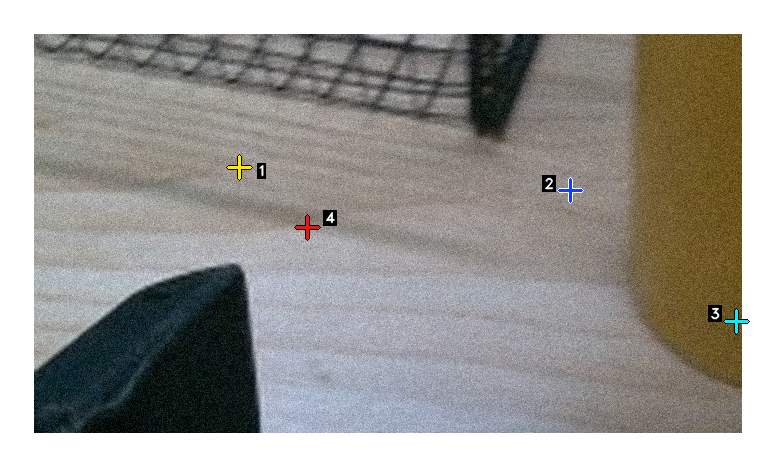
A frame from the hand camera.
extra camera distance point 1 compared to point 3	7 cm
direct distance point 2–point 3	6 cm
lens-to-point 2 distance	19 cm
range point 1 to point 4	3 cm
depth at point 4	19 cm
